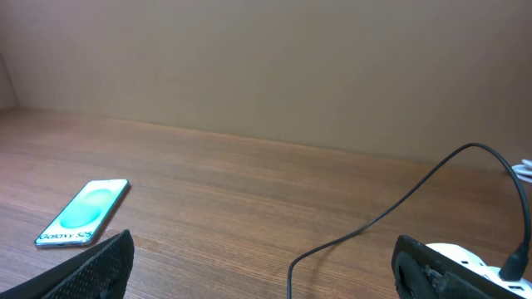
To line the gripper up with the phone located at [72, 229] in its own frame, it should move 25.2 centimetres to the left and 17.1 centimetres down.
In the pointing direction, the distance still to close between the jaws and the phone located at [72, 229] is 20.1 centimetres.
